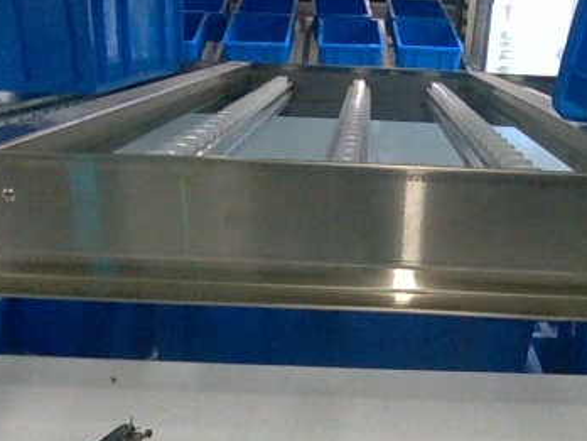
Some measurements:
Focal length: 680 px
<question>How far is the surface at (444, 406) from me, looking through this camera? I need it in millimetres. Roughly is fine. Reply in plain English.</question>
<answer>That's 477 millimeters.</answer>
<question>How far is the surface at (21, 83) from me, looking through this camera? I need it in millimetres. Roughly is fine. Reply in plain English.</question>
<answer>That's 981 millimeters.</answer>
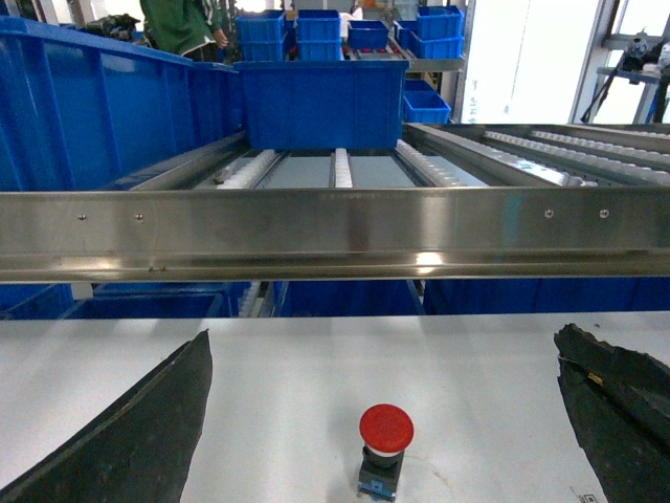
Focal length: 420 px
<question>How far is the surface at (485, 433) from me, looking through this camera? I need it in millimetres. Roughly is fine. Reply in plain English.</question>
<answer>That's 377 millimeters.</answer>
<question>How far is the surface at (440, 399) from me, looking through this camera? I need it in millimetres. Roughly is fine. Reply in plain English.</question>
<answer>That's 411 millimeters.</answer>
